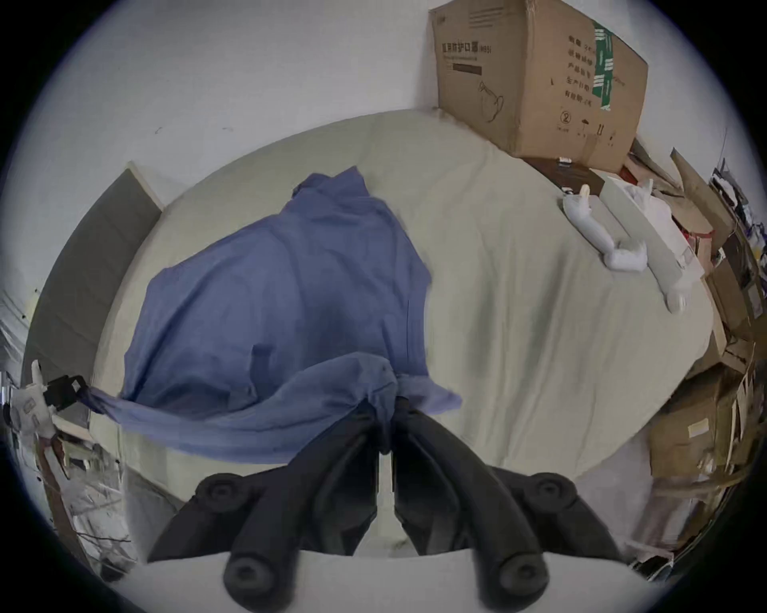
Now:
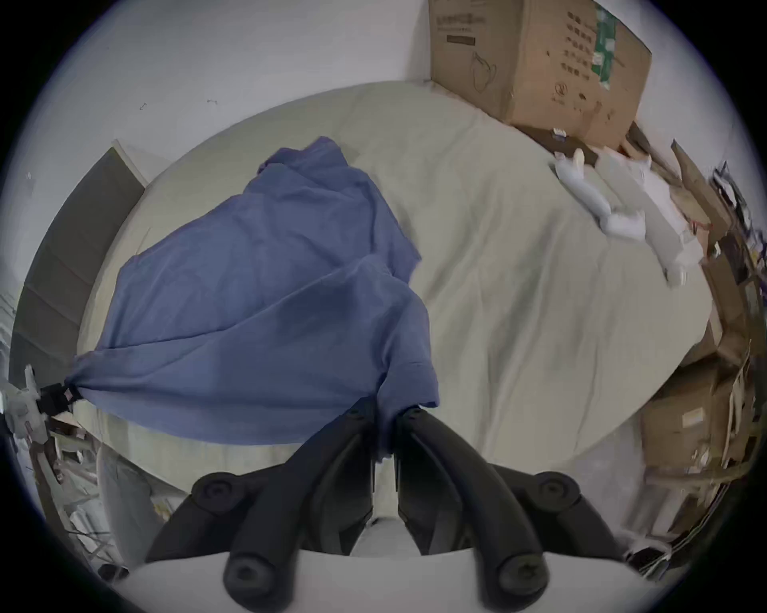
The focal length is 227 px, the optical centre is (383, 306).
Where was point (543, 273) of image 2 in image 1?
[551, 313]
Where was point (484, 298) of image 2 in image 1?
[502, 339]
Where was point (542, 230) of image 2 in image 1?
[551, 271]
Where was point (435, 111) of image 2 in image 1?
[448, 144]
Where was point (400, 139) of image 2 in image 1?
[419, 177]
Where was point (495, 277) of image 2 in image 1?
[511, 320]
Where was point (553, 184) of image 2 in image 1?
[561, 220]
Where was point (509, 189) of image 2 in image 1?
[522, 230]
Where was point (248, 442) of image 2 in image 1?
hidden
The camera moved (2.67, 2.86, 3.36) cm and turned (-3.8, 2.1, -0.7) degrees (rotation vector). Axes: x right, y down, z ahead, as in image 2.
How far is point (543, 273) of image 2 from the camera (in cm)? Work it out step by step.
Match in image 1: (551, 313)
Lens distortion: too large to triangulate
Depth ≈ 19.4 cm
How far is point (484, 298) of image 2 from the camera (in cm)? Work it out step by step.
Match in image 1: (502, 339)
Lens distortion: too large to triangulate
Depth ≈ 18.9 cm
